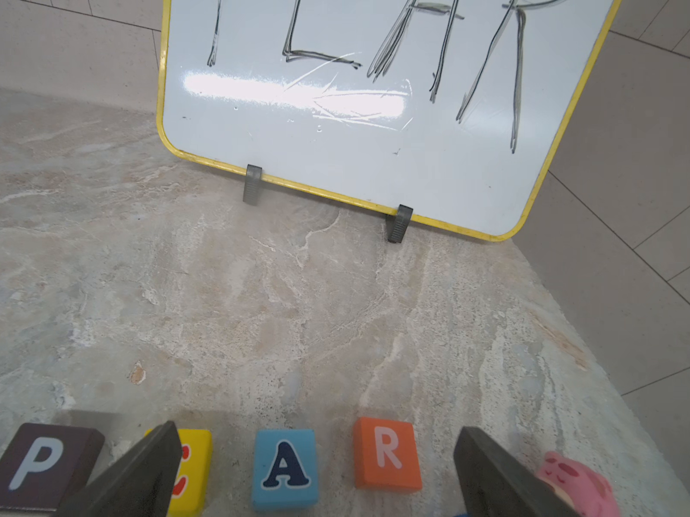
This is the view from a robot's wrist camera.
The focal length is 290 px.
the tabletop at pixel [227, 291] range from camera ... 20.4cm
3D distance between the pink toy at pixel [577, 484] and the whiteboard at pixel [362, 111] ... 27.0cm
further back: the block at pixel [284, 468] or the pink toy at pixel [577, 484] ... the pink toy
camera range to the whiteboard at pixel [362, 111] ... 26.4cm
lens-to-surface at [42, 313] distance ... 15.7cm
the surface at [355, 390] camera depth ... 18.3cm
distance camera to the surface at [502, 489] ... 7.5cm
